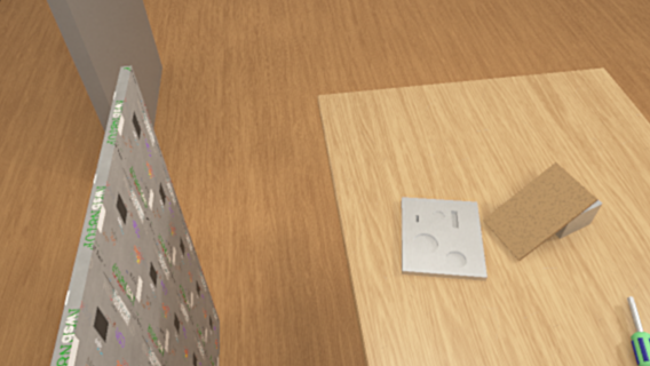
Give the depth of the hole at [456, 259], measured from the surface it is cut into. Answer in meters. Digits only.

0.006

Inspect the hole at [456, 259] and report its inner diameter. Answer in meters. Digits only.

0.031

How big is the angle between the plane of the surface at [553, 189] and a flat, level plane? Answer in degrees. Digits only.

32

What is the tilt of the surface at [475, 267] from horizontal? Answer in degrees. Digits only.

0

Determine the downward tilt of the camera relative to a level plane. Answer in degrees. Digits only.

49

